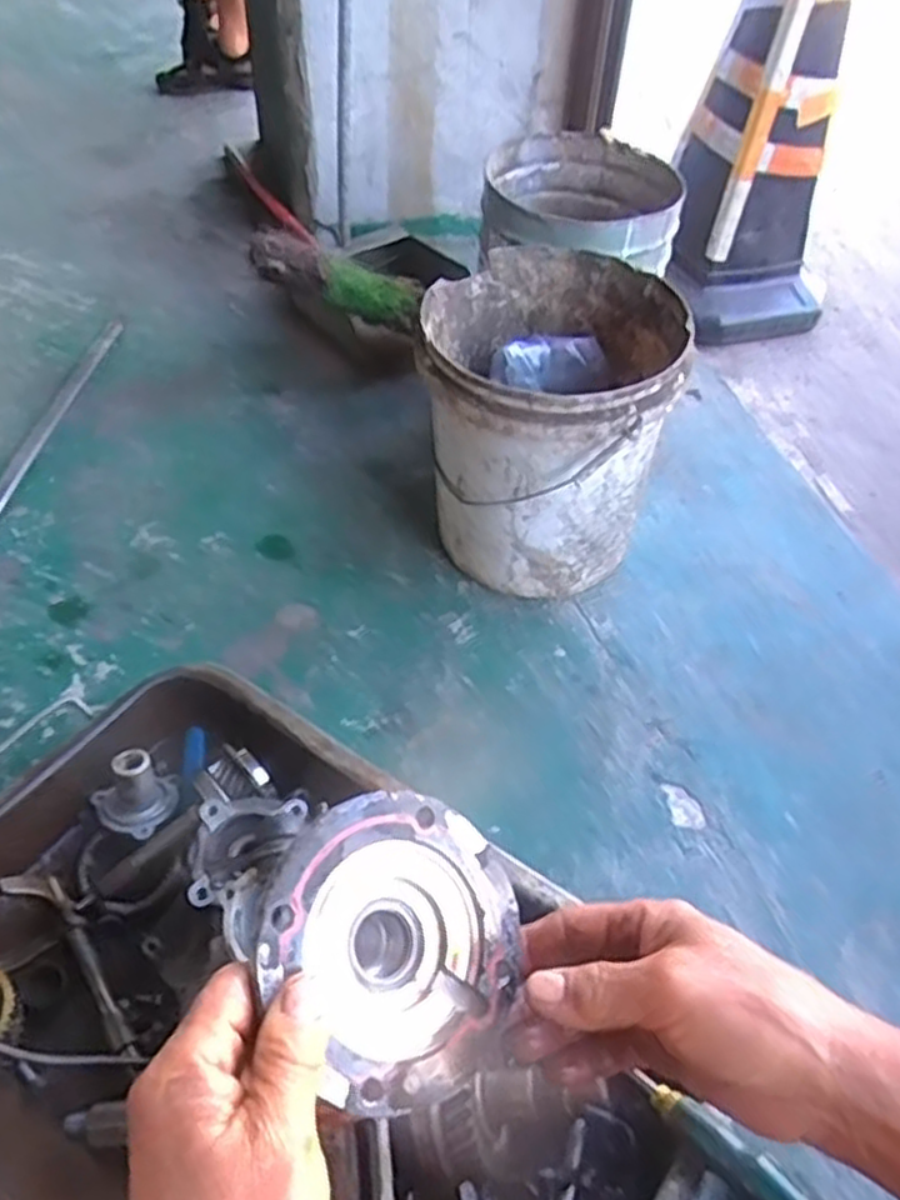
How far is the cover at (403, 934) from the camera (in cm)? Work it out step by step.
Edge pixels: (386, 792), (386, 1116)
Real size ~ 12.9 cm
Size in the image = 1116 - 792 = 324 px
Focal length ~ 880 px
Distance = focal length * real size / size in the image = 880 * 12.9 / 324 = 35.0 cm
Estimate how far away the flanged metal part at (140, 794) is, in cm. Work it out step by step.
Edge pixels: (102, 825), (157, 772)
Real size ~ 7.5 cm
Size in the image = sqrt((157 - 102)**2 + (825 - 772)**2) = 76 px
Distance = focal length * real size / size in the image = 880 * 7.5 / 76 = 86.8 cm
